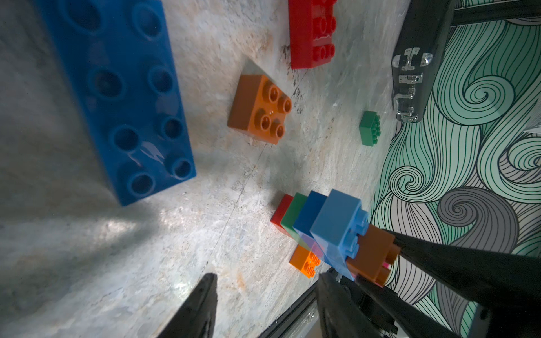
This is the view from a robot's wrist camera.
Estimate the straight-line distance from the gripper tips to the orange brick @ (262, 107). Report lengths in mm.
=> 90
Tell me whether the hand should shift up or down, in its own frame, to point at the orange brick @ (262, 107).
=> up
